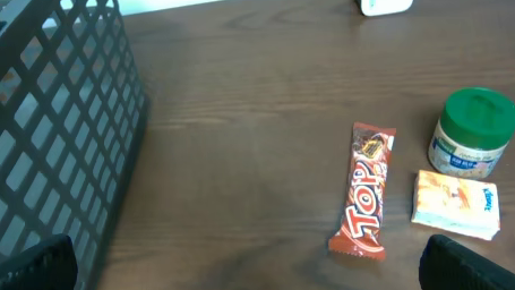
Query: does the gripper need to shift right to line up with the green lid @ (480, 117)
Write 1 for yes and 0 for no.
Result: 1
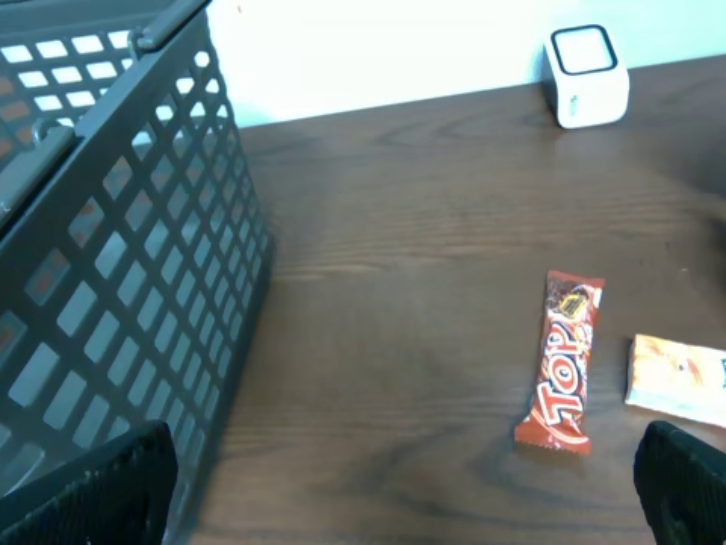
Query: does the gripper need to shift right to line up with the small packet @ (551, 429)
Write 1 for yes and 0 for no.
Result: 1
